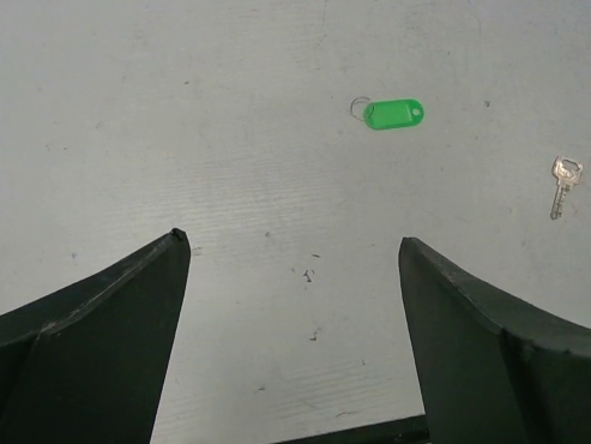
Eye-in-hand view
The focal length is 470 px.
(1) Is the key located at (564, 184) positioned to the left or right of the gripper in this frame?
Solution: Right.
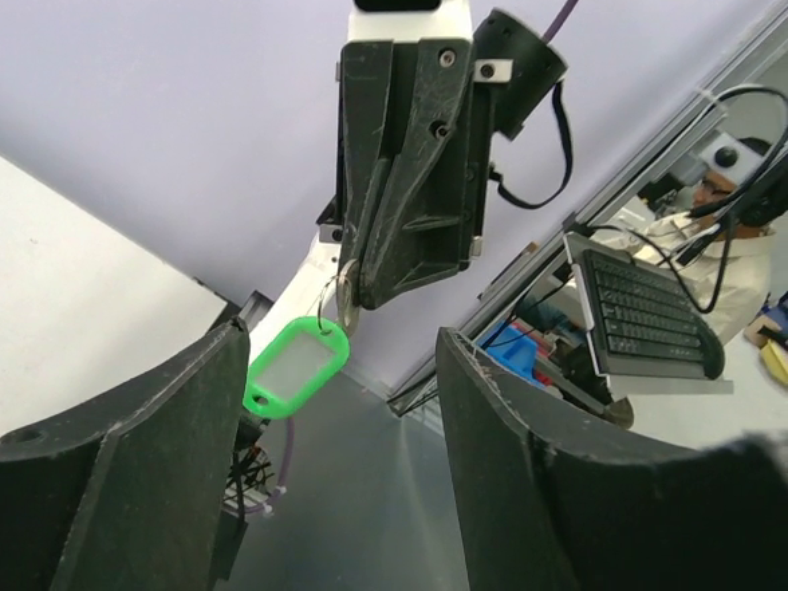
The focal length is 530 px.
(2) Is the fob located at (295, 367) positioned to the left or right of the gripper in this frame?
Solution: Left.
